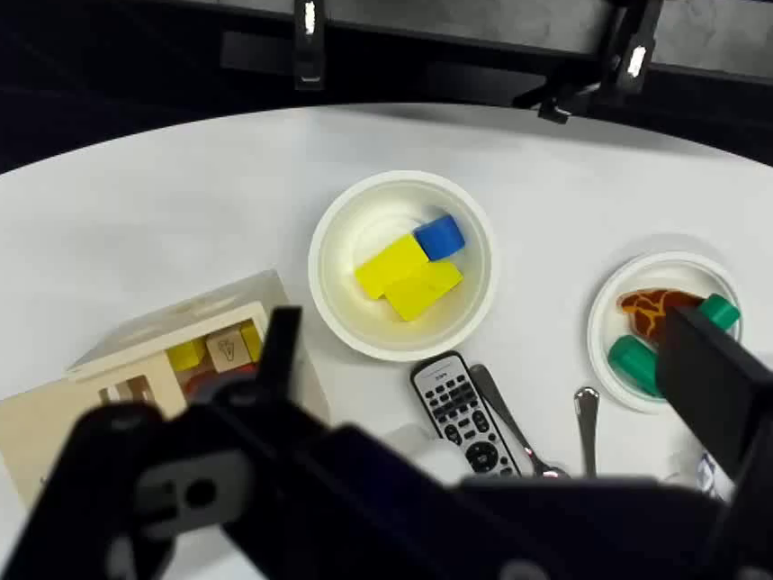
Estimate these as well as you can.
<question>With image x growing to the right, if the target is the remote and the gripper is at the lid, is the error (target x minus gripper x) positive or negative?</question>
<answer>positive</answer>
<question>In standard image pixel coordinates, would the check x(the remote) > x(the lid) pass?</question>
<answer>yes</answer>
